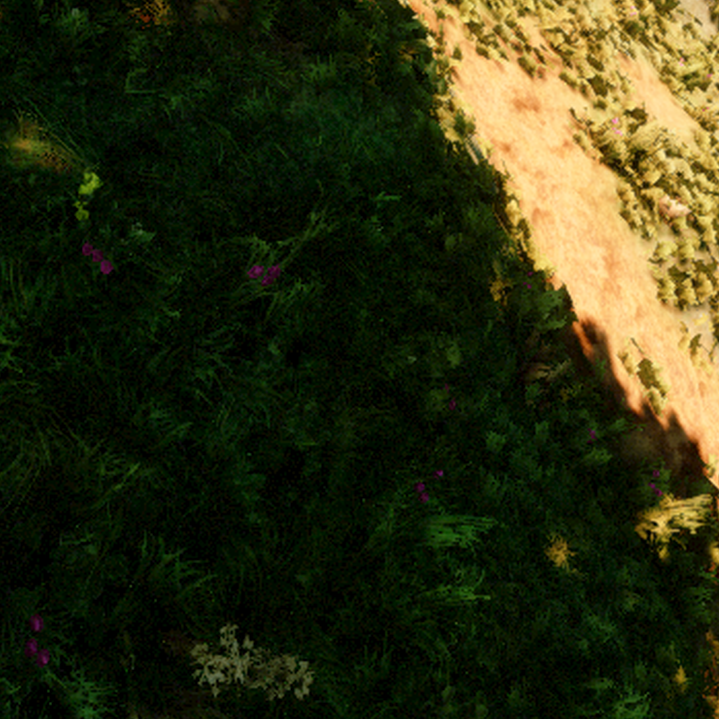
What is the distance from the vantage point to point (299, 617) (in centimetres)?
261

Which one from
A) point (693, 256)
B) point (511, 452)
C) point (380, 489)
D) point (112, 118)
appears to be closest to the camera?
point (112, 118)

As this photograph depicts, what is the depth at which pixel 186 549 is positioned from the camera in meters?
2.30

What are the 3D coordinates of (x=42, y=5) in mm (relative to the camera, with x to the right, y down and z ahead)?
(-1245, -1385, 2360)

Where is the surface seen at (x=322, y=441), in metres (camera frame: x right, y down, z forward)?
(-0.16, 0.32, 2.81)

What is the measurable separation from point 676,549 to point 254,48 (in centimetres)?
545

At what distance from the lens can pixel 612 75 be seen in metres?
8.79

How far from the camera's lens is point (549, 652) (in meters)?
3.96

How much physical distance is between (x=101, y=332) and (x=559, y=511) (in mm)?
3489

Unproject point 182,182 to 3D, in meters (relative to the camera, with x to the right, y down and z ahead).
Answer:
(-0.77, -0.78, 2.76)

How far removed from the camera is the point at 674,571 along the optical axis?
5.98m

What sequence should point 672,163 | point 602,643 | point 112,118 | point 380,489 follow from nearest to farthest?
point 112,118
point 380,489
point 602,643
point 672,163

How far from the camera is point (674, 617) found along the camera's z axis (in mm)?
5758

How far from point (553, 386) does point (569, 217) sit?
2849 millimetres

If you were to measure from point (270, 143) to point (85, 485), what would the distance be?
68.4 inches

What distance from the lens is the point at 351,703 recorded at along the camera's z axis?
261 cm

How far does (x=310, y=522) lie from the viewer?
2730 mm

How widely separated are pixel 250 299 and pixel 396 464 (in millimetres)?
1062

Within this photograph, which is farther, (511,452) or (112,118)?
(511,452)

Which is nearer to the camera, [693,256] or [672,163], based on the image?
[693,256]

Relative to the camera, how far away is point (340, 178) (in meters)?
3.33

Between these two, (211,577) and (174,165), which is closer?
(211,577)

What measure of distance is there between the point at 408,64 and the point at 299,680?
3.44 metres
